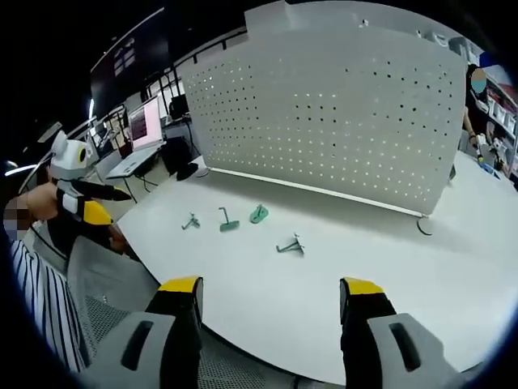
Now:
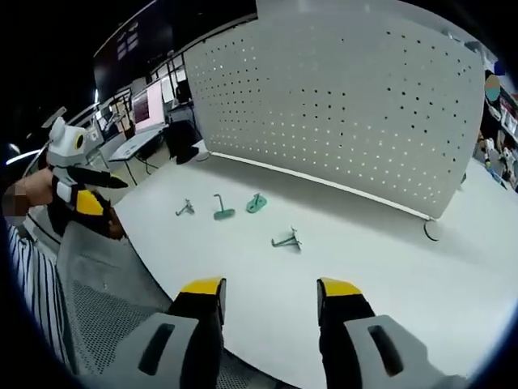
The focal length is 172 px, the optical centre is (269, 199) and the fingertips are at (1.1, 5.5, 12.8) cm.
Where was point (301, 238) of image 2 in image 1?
[303, 243]
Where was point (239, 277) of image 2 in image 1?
[248, 283]
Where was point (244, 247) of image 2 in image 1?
[251, 255]
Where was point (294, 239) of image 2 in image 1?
[297, 244]
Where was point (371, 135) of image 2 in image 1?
[361, 144]
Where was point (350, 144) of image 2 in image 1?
[342, 154]
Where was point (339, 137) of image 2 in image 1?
[332, 147]
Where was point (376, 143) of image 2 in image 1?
[366, 151]
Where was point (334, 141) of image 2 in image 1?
[328, 151]
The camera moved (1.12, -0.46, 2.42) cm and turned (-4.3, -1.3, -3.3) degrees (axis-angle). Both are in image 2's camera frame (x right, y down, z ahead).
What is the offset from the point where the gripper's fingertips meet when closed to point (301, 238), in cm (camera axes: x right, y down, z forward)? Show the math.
In image 1: (303, 243)
Lens distortion: small
Corrected for the turn = (303, 243) rotated by (4.3, 1.3, 3.3) degrees = (304, 232)
Disparity in y = 232 - 238 = -6 px, too small to triangulate
Depth by eye: about 28.1 cm
Right of the camera: about 5.5 cm
Down from the camera: about 6.6 cm
From the fingertips = (right, down, depth) - fingertips = (5.5, 6.6, 28.1) - (1.1, 5.5, 12.8) = (4.4, 1.1, 15.3) cm
Is that point where the fingertips would close? no
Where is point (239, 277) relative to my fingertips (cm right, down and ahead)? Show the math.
In image 1: (248, 283)
Lens distortion: too large to triangulate
Depth by eye: about 23.9 cm
Right of the camera: about -4.6 cm
Down from the camera: about 11.9 cm
From the fingertips = (right, down, depth) - fingertips = (-4.6, 11.9, 23.9) - (1.1, 5.5, 12.8) = (-5.7, 6.4, 11.1) cm
Is that point where the fingertips would close? no
